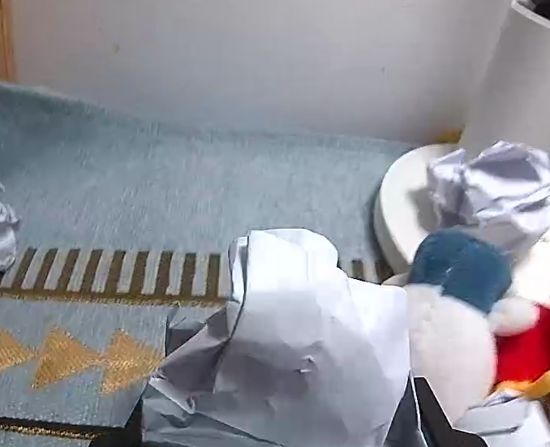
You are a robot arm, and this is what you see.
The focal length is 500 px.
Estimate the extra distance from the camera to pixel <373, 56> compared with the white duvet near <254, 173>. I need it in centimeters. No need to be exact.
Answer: white duvet not found
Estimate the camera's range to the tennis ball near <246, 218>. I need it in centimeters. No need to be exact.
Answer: not visible
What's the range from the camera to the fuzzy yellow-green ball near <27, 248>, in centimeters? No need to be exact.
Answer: no fuzzy yellow-green ball in view
